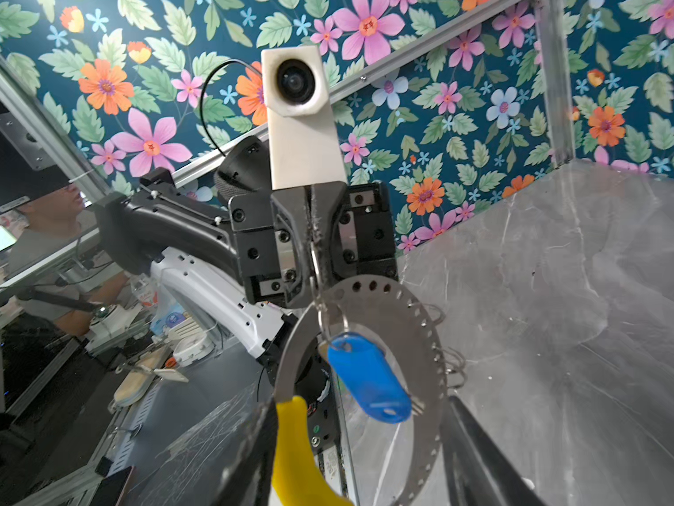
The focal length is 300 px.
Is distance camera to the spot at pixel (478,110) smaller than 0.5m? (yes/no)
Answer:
No.
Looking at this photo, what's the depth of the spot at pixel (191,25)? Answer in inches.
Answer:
22.2in, roughly.
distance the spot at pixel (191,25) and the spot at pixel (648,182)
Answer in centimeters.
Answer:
Around 92.2cm.
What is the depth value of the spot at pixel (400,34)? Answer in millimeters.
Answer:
Its depth is about 611mm.
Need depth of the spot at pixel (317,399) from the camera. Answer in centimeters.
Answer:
That's 51.3cm.
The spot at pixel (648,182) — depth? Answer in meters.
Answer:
The camera is 0.535m from the spot at pixel (648,182).
